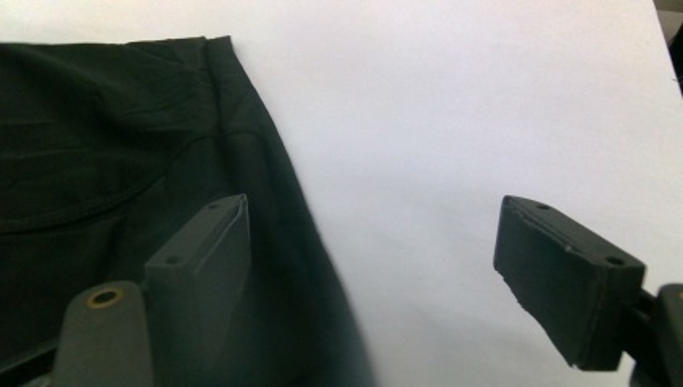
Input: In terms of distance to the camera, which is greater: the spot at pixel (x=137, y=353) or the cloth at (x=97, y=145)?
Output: The cloth at (x=97, y=145)
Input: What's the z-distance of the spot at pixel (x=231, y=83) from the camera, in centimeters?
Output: Roughly 21.0 cm
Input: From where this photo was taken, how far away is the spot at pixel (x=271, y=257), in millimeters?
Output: Roughly 155 mm
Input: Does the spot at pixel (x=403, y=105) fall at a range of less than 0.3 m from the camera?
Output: Yes
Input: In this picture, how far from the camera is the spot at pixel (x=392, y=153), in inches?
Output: Roughly 7.4 in
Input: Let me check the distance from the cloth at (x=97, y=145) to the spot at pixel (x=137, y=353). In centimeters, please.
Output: Roughly 18.5 cm
